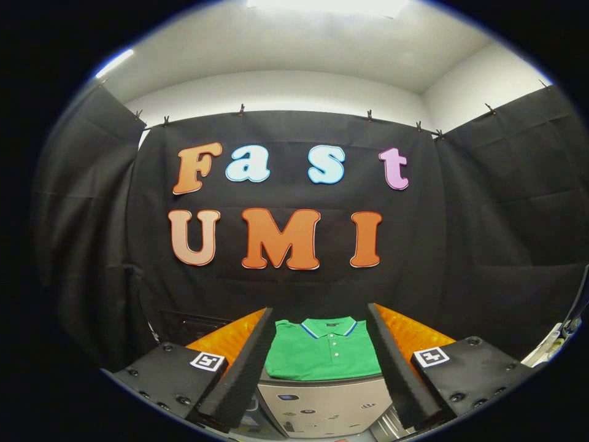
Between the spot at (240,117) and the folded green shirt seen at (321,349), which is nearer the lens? the folded green shirt seen at (321,349)
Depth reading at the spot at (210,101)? 118.6 cm
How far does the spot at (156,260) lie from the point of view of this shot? 88.5 cm
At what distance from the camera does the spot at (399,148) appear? 99.2 cm
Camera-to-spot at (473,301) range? 67.4 cm
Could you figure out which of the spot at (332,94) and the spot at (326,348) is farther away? the spot at (332,94)
